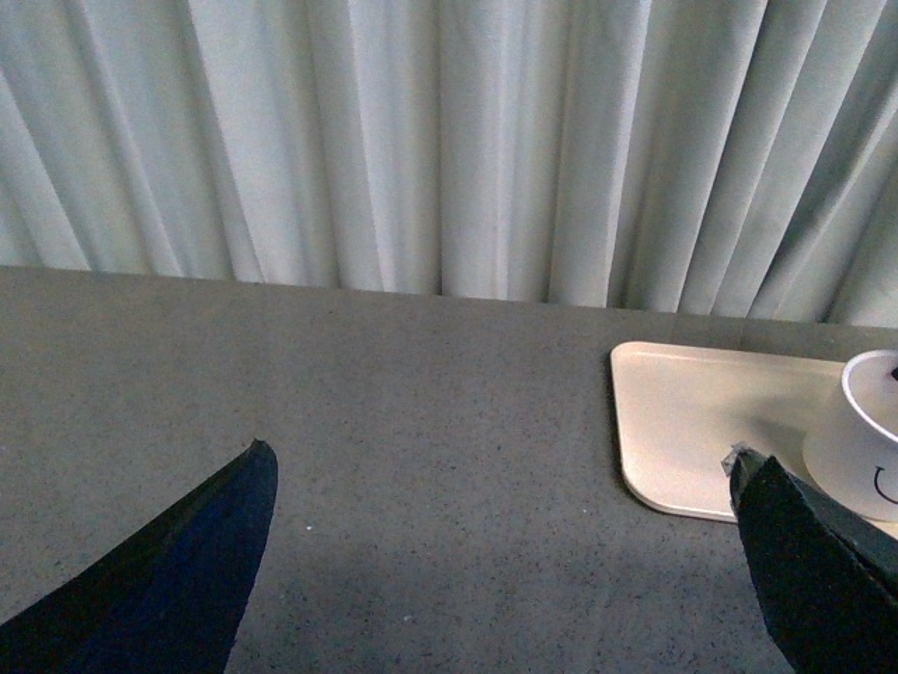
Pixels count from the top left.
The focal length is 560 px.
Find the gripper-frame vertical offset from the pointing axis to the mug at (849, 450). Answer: Down 17.1cm.
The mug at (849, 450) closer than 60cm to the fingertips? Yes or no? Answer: Yes.
